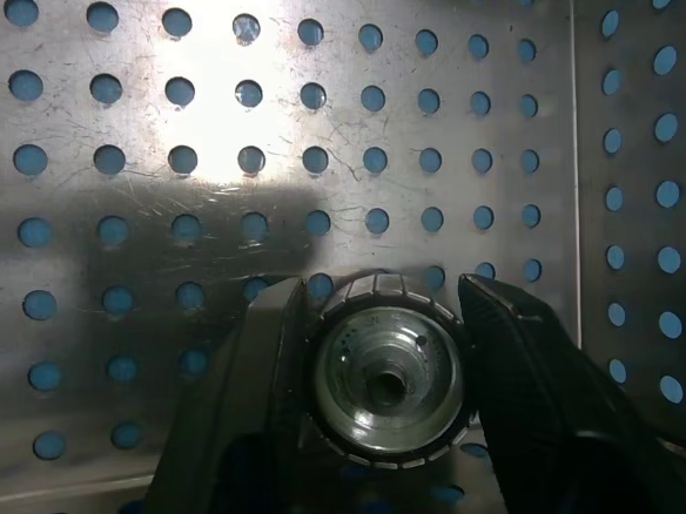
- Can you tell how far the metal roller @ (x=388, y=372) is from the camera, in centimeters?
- Around 9.1 centimeters.
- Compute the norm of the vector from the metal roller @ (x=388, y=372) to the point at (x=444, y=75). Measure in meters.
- Close to 0.080 meters.
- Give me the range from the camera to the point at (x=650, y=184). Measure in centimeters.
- Estimated at 11.4 centimeters.
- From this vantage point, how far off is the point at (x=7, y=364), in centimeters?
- 9.9 centimeters from the camera.
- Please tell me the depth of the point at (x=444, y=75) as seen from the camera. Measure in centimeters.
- About 12.3 centimeters.
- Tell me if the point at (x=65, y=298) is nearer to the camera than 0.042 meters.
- No
